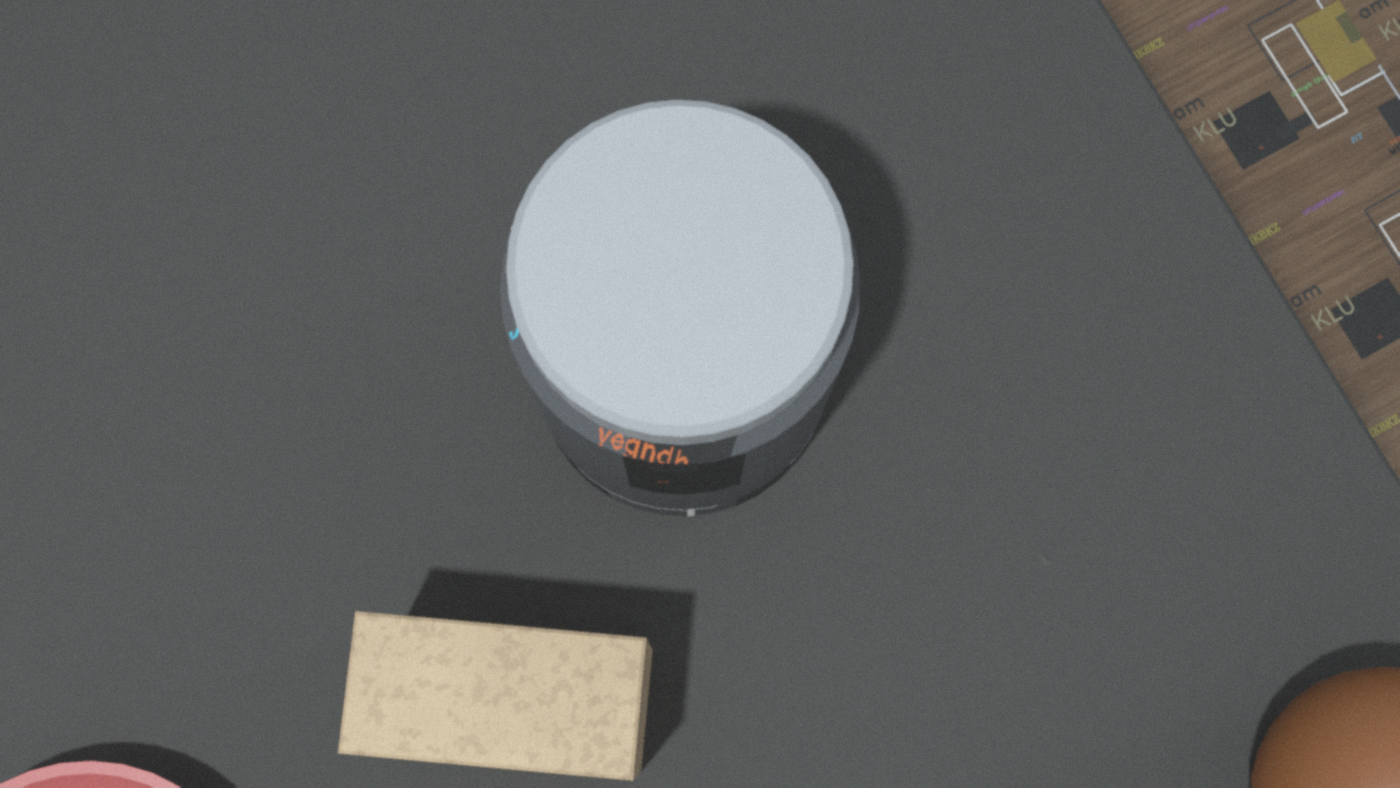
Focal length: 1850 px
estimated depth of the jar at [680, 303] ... 380 millimetres
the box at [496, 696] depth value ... 423 millimetres
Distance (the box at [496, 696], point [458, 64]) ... 192 millimetres
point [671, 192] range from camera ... 384 millimetres
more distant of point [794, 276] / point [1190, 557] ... point [1190, 557]
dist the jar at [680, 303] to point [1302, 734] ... 191 millimetres
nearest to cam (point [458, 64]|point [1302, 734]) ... point [1302, 734]
